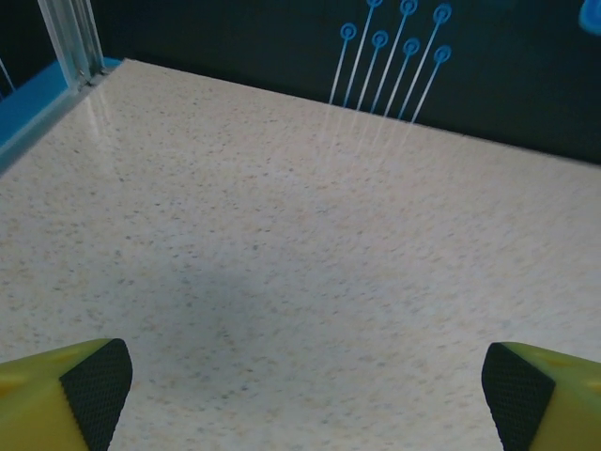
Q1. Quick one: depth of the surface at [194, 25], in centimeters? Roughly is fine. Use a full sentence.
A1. From the look of it, the surface at [194, 25] is 43 cm from the camera.

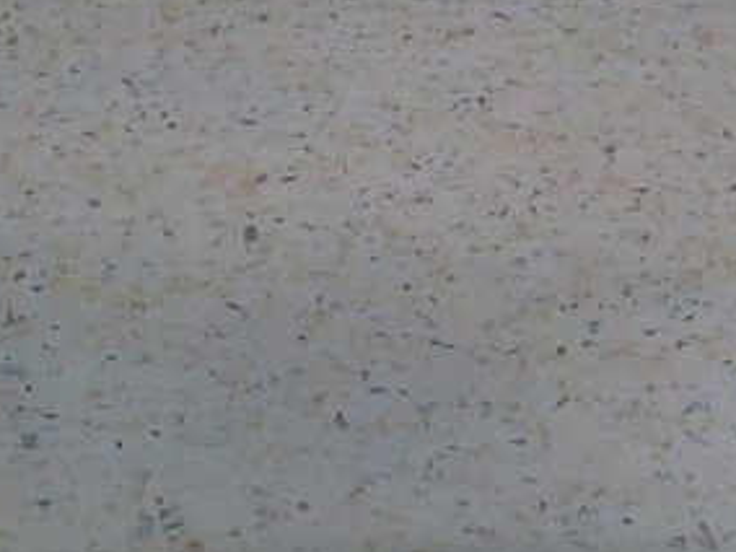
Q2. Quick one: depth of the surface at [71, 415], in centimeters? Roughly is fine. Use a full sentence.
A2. From the look of it, the surface at [71, 415] is 20 cm from the camera.

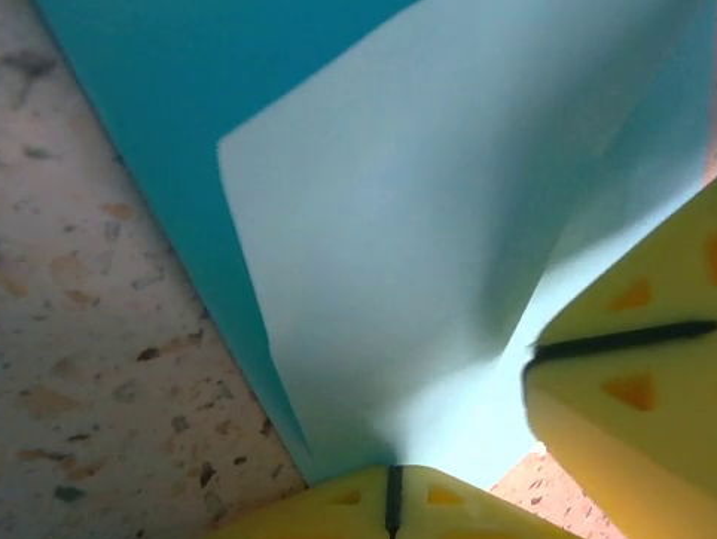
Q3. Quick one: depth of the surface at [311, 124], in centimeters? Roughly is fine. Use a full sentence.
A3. From the look of it, the surface at [311, 124] is 6 cm from the camera.

